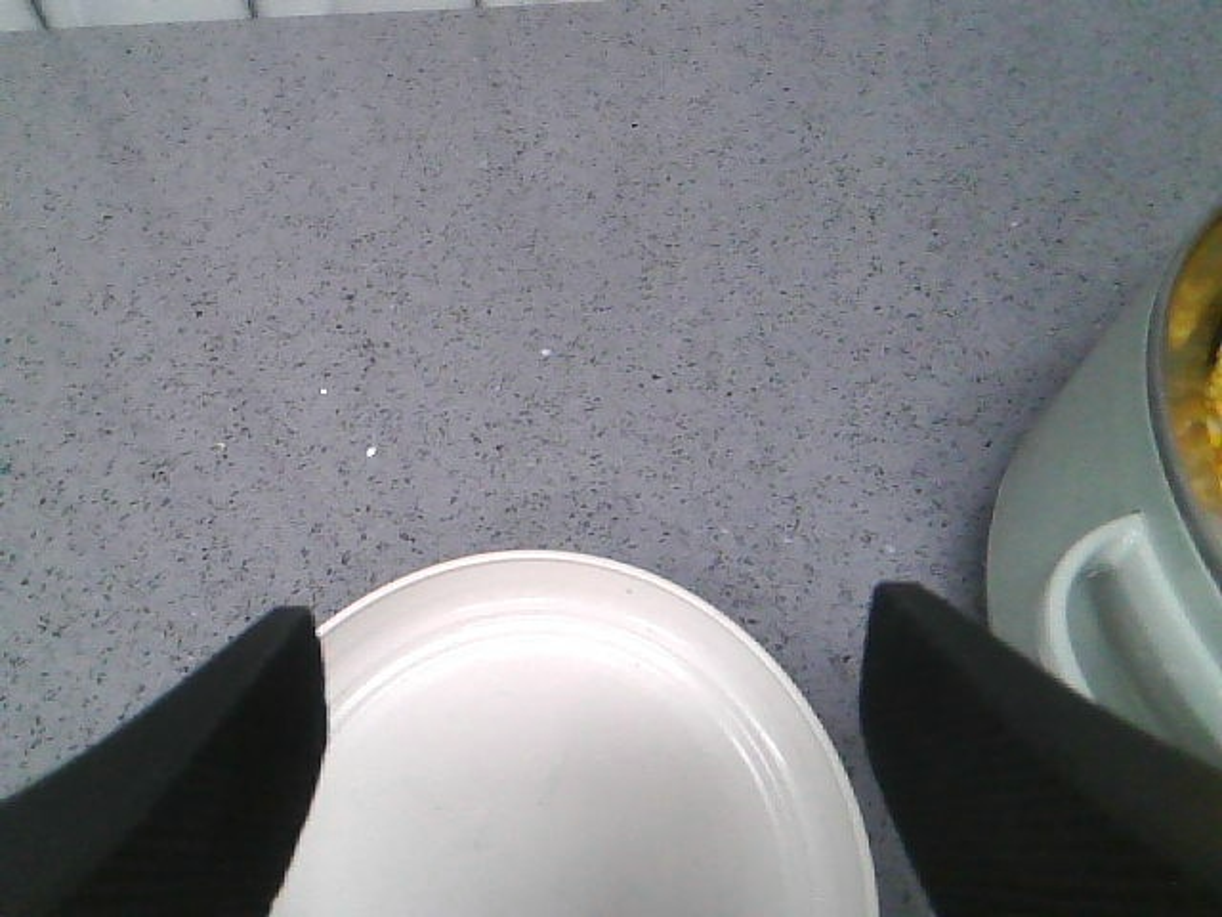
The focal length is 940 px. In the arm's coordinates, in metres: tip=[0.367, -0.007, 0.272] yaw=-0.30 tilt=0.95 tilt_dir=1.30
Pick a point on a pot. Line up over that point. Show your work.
Pot: at (1104, 535)
Spot straight below the gripper: (600, 875)
Offset right in the picture: about 0.117 m
Offset up in the picture: about 0.056 m
Picture right, in the arm's axes = (cos(yaw), sin(yaw)) = (cos(-0.30), sin(-0.30)) = (0.955, -0.296)
Picture up, in the arm's axes = (-sin(yaw), cos(yaw)) = (0.296, 0.955)
Move = offset right * picture right + offset up * picture up = 0.117 * (0.955, -0.296) + 0.056 * (0.296, 0.955) = (0.128, 0.019) m
Goal = tip + move = (0.367, -0.007) + (0.128, 0.019) = (0.495, 0.012) m
Distance to move = sqrt(0.128^2 + 0.019^2) = 0.129 m
Lined up before the move (within 0.02 m)? 0.129 >= 0.02, so no
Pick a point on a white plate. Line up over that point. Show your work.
White plate: at (562, 744)
Spot straight below the gripper: (600, 875)
Offset right in the picture: about -0.012 m
Offset up in the picture: about 0.038 m
Picture right, in the arm's axes = (cos(yaw), sin(yaw)) = (cos(-0.30), sin(-0.30)) = (0.955, -0.296)
Picture up, in the arm's axes = (-sin(yaw), cos(yaw)) = (0.296, 0.955)
Move = offset right * picture right + offset up * picture up = -0.012 * (0.955, -0.296) + 0.038 * (0.296, 0.955) = (0.000, 0.040) m
Goal = tip + move = (0.367, -0.007) + (0.000, 0.040) = (0.367, 0.033) m
Distance to move = sqrt(0.000^2 + 0.040^2) = 0.040 m
Lined up before the move (within 0.02 m)? 0.040 >= 0.02, so no
